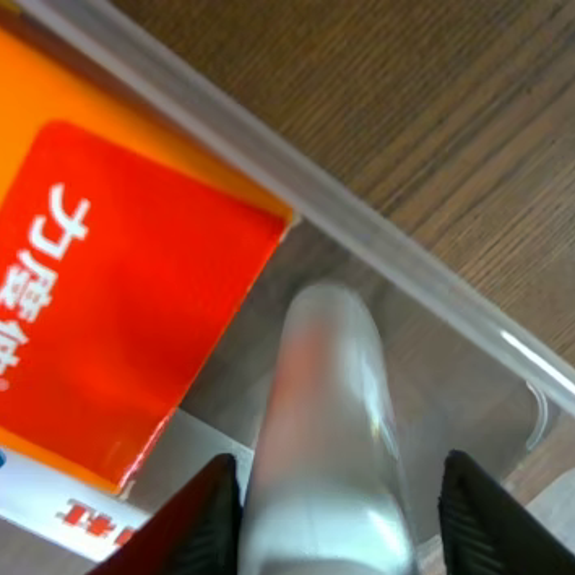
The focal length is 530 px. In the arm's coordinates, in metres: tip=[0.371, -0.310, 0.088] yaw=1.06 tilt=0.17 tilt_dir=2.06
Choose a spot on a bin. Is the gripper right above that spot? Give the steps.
Bin: pixel (494, 400)
Going straight down, the gripper lands at: (319, 308)
Offset right in the picture ≈ 0.067 m
Offset up in the picture ≈ -0.039 m
Picture right, in the arm's axes = (cos(yaw), sin(yaw)) = (cos(1.06), sin(1.06)) = (0.489, 0.872)
Picture up, in the arm's axes = (-sin(yaw), cos(yaw)) = (-0.872, 0.489)
Move = offset right × picture right + offset up × picture up = 0.067 × (0.489, 0.872) + (-0.039) × (-0.872, 0.489) = (0.067, 0.039) m
Target = tip + move = (0.371, -0.310) + (0.067, 0.039) = (0.438, -0.271) m
Distance to move = √(0.067² + 0.039²) = 0.078 m
Lined up (within 0.02 m)? 0.078 ≥ 0.02, so no
